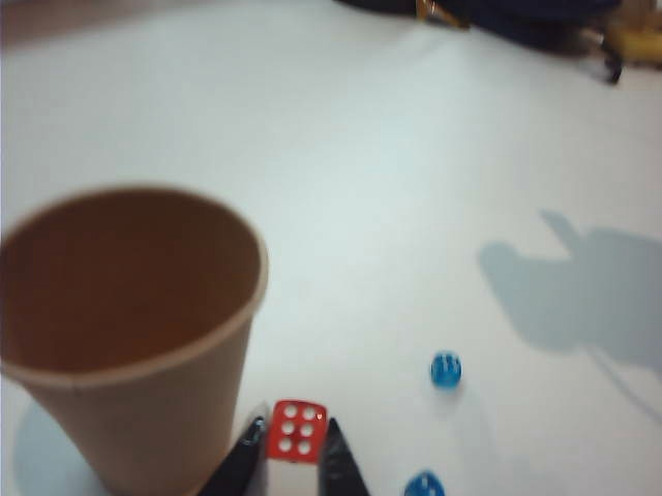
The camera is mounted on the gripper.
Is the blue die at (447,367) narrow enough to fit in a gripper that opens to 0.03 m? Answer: yes
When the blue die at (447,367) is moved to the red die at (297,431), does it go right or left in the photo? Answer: left
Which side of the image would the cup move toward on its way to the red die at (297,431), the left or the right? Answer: right
